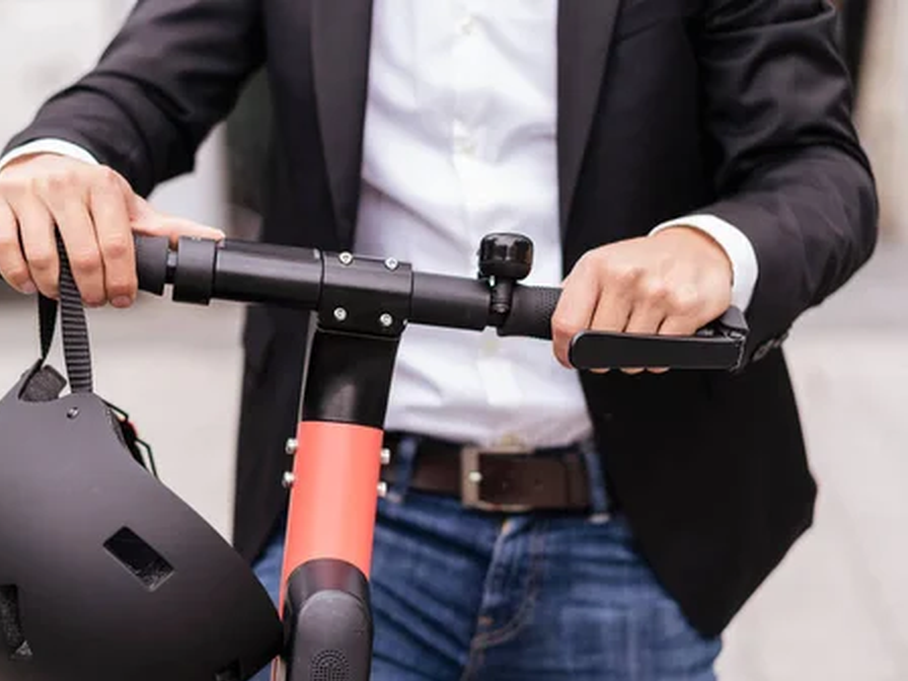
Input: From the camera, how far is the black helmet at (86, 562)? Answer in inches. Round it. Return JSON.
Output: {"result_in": 50}
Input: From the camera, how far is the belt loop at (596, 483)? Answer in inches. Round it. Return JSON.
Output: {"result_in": 67}
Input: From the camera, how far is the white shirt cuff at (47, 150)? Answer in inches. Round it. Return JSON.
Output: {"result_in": 56}
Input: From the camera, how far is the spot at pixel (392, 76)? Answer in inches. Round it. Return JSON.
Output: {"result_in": 65}
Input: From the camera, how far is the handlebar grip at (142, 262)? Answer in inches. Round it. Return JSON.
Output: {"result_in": 53}
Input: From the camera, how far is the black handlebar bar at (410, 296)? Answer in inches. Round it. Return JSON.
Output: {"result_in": 54}
